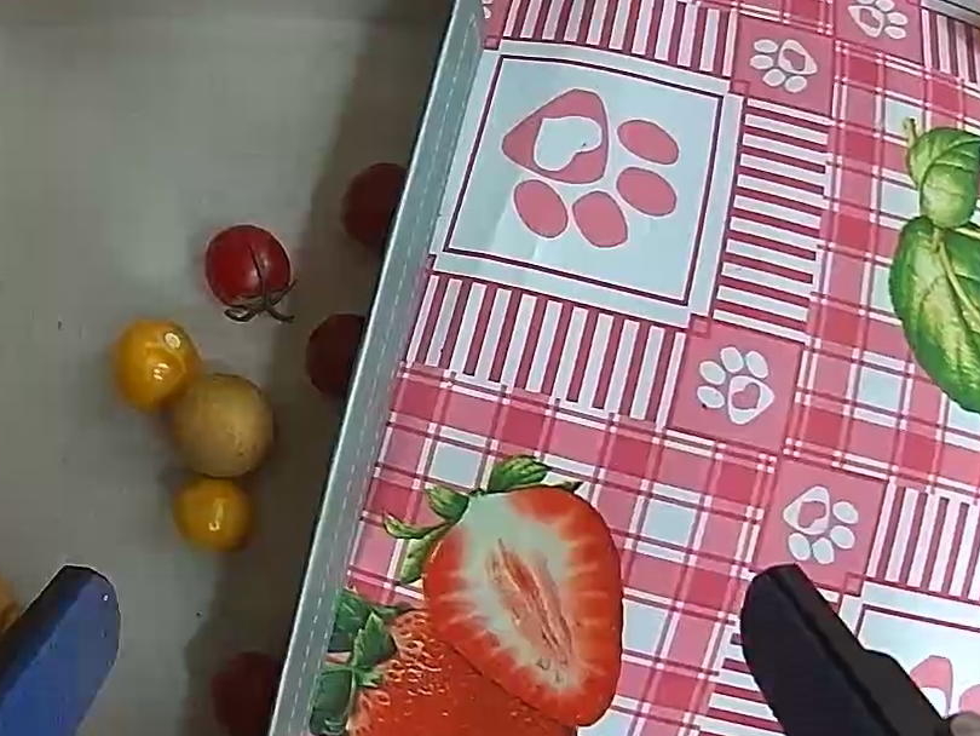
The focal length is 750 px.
Prompt: Is the red cherry tomato at (x=247, y=264) more than 1 cm in width?
[A] Yes
[B] No
Response: A

Prompt: Horizontally speaking, does the yellow-orange tomato at (x=153, y=357) need to move left or right to be in the middle of the image?
[A] left
[B] right
Response: B

Prompt: Determine whether the red cherry tomato at (x=247, y=264) must move left or right to become horizontally centred in the image.
[A] left
[B] right
Response: B

